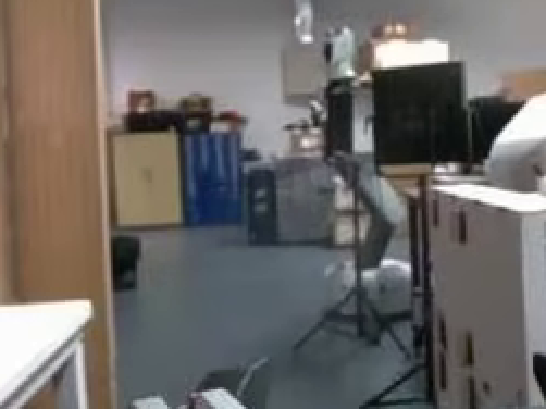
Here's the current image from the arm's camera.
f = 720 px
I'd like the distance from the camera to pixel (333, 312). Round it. 3.70 m
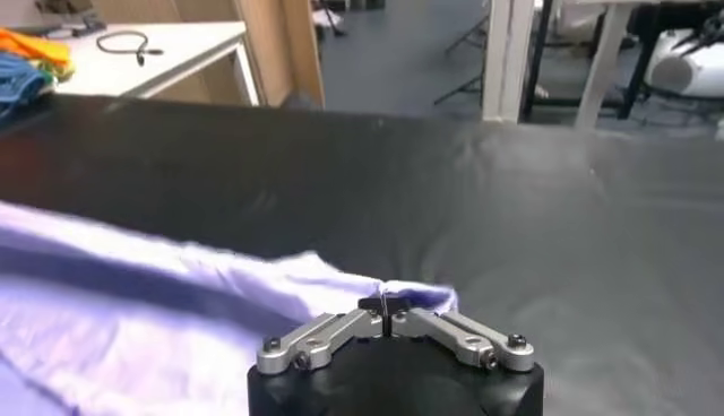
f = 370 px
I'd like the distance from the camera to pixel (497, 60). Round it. 1.11 m
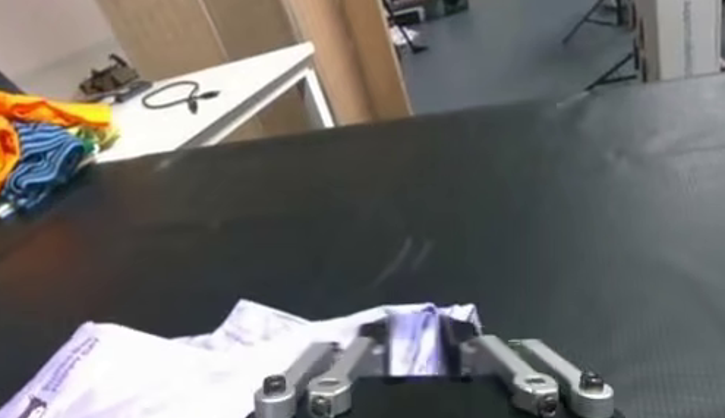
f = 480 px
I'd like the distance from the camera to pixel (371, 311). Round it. 0.30 m
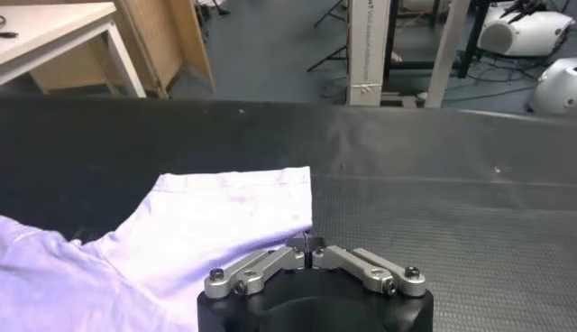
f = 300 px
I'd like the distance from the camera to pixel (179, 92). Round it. 2.11 m
